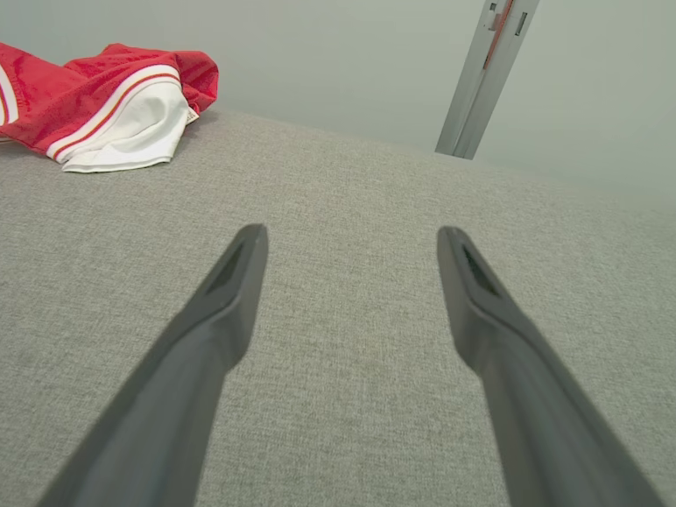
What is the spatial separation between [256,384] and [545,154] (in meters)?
0.737

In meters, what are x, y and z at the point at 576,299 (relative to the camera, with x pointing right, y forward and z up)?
(0.164, 0.295, -0.032)

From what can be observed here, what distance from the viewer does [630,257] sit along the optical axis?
35.1 cm

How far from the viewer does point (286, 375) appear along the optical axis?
0.708 feet

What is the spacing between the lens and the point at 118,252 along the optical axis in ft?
0.835

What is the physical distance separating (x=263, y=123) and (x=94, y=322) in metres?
0.297

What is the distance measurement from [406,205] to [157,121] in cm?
21.3

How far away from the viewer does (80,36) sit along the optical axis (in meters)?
0.694

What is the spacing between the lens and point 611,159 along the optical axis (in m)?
0.760

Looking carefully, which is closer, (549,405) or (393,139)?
(549,405)

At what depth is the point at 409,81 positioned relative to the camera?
27.73 inches

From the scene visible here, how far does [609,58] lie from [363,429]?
0.736 meters

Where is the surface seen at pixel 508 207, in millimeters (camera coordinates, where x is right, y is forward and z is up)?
(153, 381, 41)

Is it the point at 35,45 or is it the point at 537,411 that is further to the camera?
the point at 35,45

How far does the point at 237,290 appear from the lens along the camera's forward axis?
0.083 m

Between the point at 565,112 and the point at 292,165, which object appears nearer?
the point at 292,165

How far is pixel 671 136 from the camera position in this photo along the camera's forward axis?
724 millimetres

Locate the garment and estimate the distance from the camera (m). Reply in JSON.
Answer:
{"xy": [85, 95], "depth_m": 0.325}
